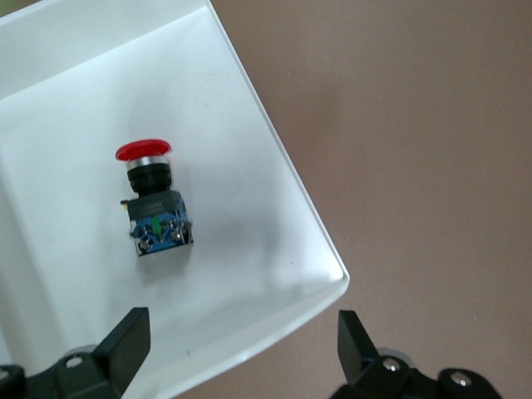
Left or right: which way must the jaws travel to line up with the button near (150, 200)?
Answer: left
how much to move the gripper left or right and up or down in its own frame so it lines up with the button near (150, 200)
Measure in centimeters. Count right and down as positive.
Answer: (-7.1, -5.2)
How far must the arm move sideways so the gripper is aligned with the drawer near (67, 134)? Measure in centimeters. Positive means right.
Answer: -15.4
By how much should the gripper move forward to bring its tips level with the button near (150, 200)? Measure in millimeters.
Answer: 67
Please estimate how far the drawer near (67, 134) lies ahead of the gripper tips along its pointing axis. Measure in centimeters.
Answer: 11.5
